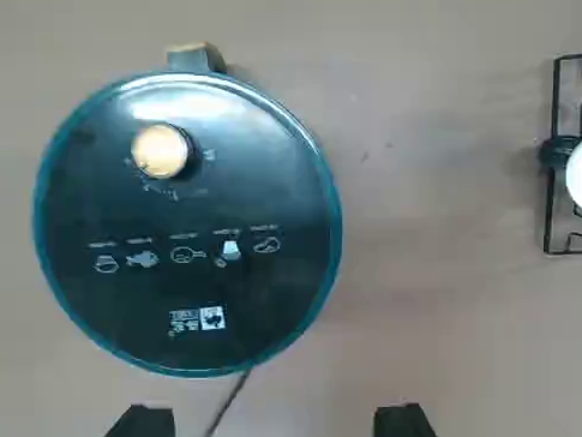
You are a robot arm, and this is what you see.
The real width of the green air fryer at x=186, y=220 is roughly eight inches.
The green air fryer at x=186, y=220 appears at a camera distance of twelve inches.
